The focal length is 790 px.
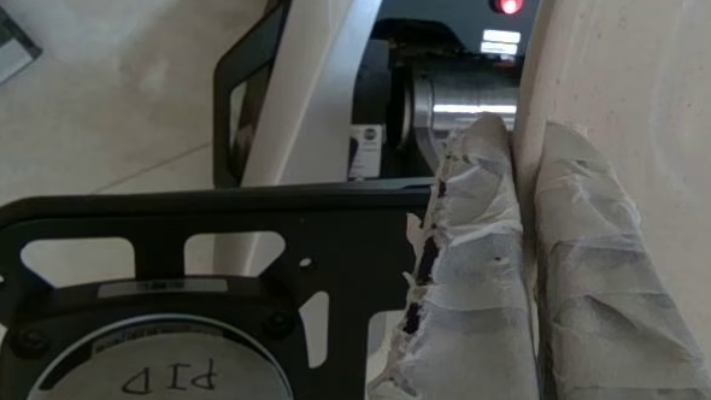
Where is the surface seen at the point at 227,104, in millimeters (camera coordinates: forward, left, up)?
(821, 127, 98)

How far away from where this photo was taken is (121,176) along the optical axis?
1055 millimetres

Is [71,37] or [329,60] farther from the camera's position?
[71,37]

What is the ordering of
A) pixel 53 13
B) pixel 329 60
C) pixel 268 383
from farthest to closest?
pixel 53 13, pixel 329 60, pixel 268 383

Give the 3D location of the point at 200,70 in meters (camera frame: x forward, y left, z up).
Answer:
(1.021, 0.191, 0.164)

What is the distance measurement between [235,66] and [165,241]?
55.9cm

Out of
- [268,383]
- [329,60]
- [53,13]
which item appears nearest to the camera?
[268,383]

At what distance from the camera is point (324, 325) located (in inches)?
11.42

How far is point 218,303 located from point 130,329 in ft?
0.091

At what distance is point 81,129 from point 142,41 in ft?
0.446

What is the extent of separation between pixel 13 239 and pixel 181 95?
78.4cm

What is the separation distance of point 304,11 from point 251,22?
235 millimetres

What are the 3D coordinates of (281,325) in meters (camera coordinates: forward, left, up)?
(0.271, 0.024, -0.043)

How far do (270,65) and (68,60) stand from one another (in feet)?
1.016

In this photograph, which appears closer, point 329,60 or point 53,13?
point 329,60

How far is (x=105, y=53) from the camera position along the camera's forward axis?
99.2 cm

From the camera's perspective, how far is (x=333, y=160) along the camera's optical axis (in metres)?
0.852

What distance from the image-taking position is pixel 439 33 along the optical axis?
0.815 meters

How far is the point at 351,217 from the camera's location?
0.918 ft

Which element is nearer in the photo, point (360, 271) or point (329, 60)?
point (360, 271)

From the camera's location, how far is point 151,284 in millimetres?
271

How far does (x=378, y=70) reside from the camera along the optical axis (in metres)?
0.836

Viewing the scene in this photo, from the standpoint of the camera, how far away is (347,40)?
2.616ft
